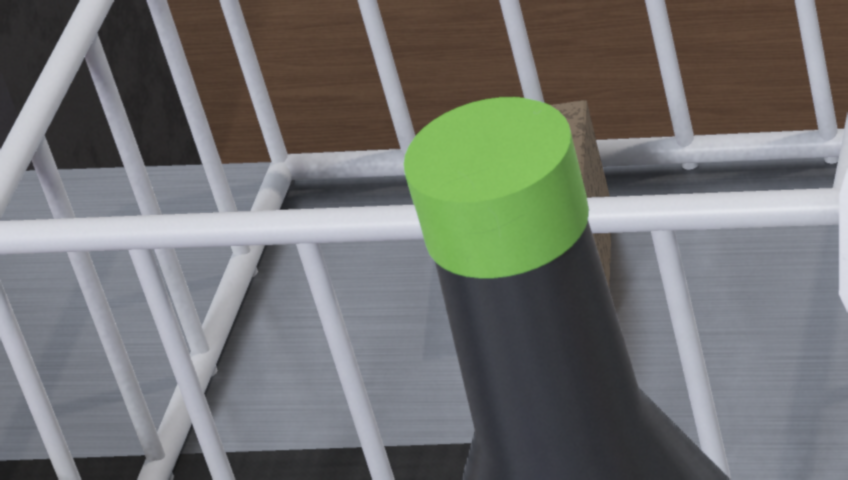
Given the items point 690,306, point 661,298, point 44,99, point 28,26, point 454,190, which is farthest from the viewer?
point 28,26

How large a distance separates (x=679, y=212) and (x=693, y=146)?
248 millimetres

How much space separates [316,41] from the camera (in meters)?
2.713

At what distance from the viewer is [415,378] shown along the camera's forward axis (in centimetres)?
95.7

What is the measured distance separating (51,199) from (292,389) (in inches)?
5.05

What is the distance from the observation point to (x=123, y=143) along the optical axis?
3.030 feet

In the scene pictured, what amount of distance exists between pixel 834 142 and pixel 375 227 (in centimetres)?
25.4

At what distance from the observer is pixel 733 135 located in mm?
1002

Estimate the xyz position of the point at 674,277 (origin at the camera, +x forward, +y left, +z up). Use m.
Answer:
(0.774, -0.065, -0.010)

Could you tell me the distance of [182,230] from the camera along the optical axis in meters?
0.801

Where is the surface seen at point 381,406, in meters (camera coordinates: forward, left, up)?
(0.950, 0.013, -0.053)

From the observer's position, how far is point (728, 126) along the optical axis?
8.104 feet

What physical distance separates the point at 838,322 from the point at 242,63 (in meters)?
0.229

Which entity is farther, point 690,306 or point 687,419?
point 687,419

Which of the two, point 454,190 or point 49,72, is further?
point 49,72

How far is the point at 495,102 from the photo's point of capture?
1.756 ft

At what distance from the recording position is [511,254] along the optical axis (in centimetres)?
52.0

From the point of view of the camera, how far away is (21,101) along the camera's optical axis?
223.8cm

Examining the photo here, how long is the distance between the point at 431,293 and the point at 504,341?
457mm

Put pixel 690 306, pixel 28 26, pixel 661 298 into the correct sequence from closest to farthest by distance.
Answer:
pixel 690 306
pixel 661 298
pixel 28 26

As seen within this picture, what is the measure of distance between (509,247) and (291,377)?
1.504 ft

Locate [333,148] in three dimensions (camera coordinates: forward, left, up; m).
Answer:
(2.575, 0.078, 0.079)
